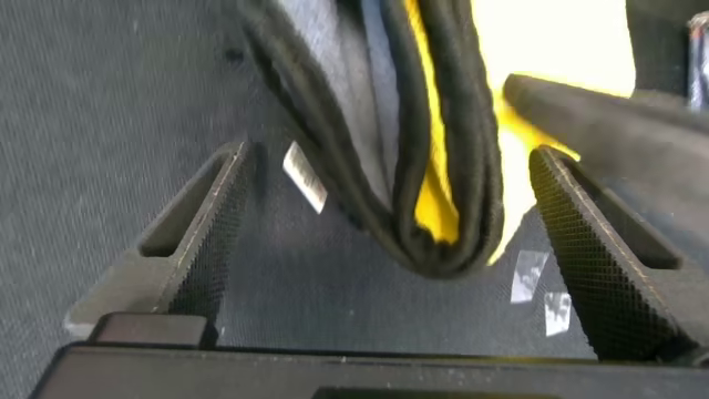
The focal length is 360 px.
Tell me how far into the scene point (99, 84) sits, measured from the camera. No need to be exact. 111 mm
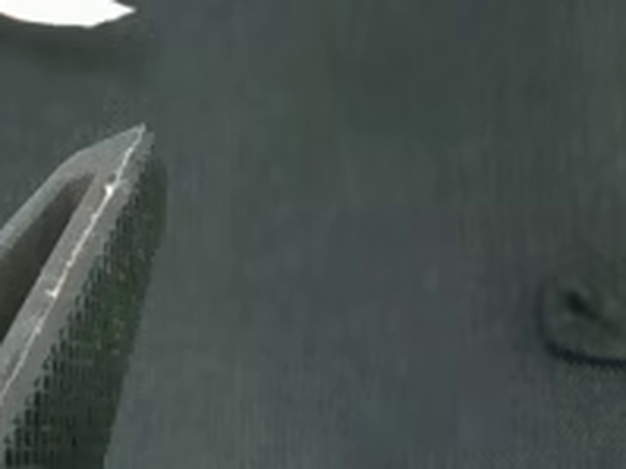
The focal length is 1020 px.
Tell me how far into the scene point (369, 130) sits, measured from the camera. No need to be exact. 288 mm
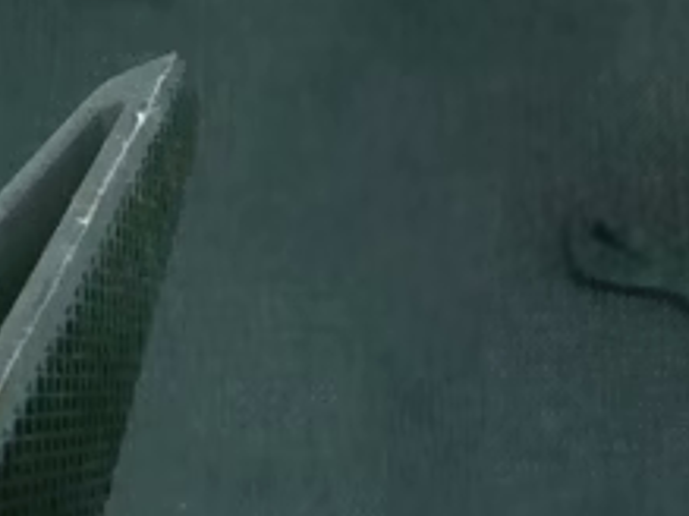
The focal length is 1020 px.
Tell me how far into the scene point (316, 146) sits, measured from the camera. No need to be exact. 278 mm
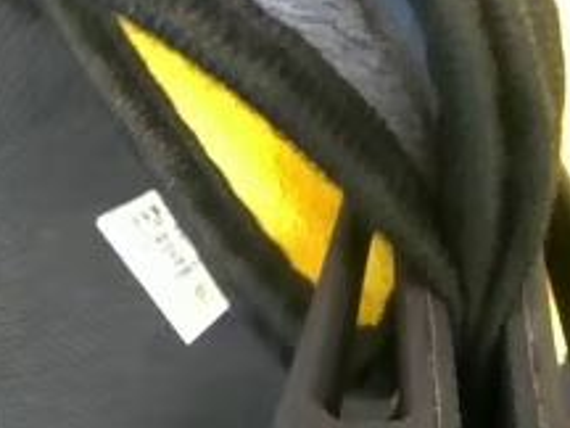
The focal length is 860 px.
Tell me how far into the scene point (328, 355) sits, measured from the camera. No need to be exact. 84 mm
